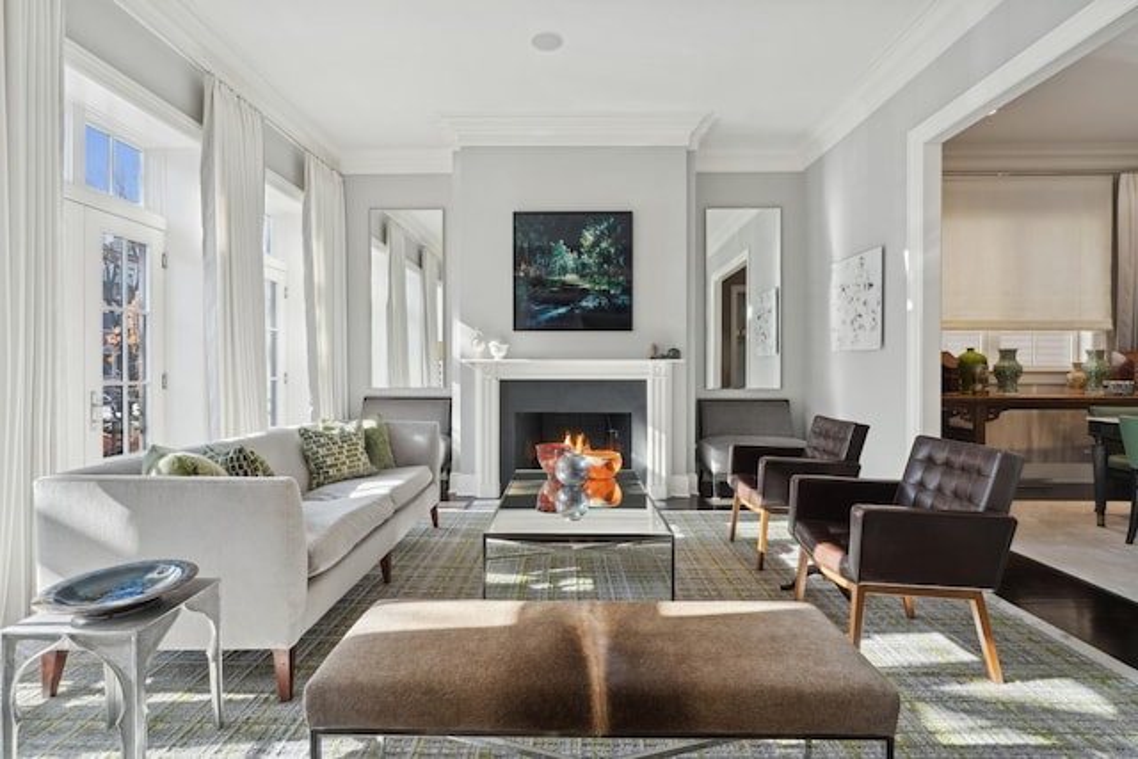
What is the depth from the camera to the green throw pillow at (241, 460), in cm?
271.1
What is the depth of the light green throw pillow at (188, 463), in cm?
229.6
